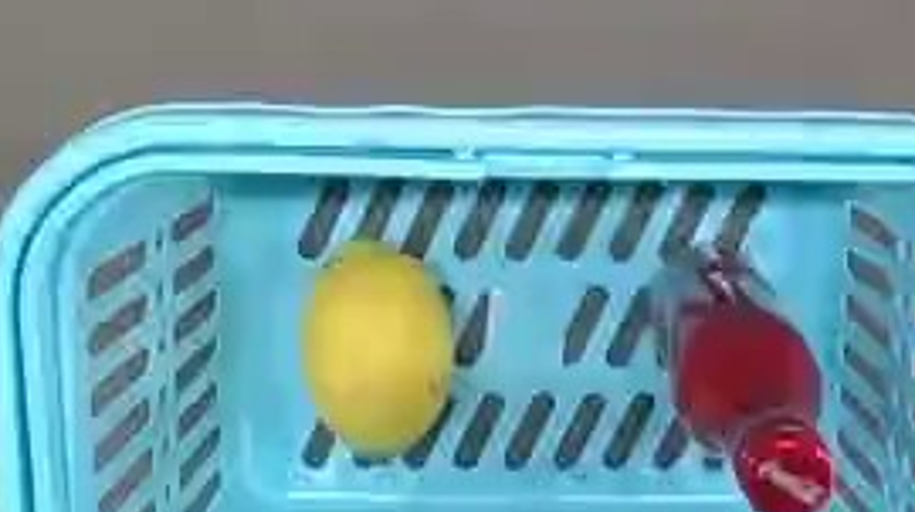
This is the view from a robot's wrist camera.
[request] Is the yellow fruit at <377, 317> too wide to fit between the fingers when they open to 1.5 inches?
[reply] yep
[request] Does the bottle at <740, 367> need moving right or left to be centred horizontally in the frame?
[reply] left
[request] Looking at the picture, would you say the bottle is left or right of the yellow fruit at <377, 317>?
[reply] right
